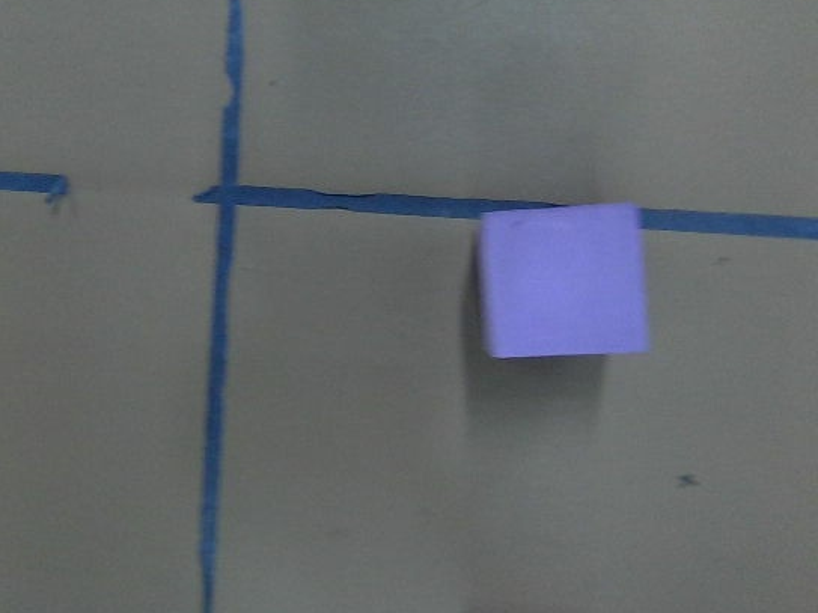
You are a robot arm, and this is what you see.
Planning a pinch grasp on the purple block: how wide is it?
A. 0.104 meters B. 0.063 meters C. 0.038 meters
B.
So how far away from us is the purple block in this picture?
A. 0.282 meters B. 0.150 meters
A.
